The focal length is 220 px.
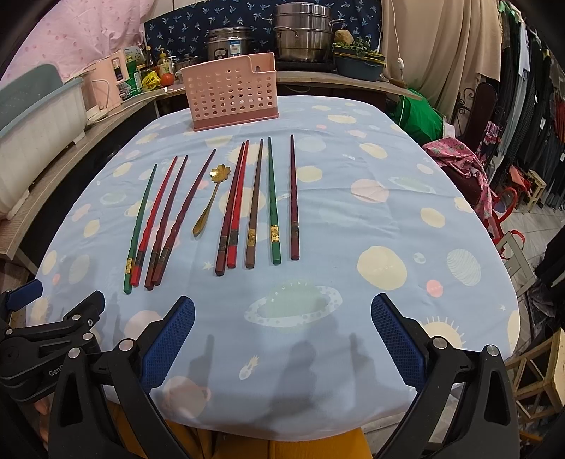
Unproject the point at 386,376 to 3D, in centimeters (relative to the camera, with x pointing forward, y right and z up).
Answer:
(12.1, 7.4, -10.0)

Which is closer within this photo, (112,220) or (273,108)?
(112,220)

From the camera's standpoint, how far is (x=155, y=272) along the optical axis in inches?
6.98

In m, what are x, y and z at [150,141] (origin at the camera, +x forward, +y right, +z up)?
(0.392, -0.302, 0.216)

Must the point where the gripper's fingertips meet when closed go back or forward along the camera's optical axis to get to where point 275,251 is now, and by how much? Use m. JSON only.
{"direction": "forward", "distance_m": 0.062}

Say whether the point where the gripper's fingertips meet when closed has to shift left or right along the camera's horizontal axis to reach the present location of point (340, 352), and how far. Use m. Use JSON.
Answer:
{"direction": "right", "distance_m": 0.039}

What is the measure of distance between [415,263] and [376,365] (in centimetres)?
10.4

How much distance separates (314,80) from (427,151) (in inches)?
24.07

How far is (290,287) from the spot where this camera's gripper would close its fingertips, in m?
0.044

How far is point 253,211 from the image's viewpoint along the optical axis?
22.5 cm

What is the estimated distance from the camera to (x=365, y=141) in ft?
1.091

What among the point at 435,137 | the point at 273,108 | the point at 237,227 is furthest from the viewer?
the point at 435,137

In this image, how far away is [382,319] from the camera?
99mm

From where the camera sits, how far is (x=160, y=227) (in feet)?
0.710

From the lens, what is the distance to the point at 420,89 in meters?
0.975

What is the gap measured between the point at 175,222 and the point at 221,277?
0.093 m

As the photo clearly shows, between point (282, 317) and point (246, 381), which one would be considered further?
point (282, 317)

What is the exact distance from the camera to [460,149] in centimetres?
77.2

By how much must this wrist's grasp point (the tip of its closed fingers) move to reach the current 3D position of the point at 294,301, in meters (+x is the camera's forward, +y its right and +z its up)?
(0.035, 0.007, -0.013)

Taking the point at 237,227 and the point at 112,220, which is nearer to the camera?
the point at 237,227

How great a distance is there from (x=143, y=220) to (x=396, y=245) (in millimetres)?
286

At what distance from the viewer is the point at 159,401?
0.108 m

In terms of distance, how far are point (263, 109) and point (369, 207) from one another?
0.313 meters

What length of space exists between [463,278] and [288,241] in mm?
187

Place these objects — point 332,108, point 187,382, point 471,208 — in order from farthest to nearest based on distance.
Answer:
point 332,108, point 471,208, point 187,382

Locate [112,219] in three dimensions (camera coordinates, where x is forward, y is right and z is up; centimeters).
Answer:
(23.4, -23.7, 2.4)

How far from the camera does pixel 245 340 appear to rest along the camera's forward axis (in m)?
0.145
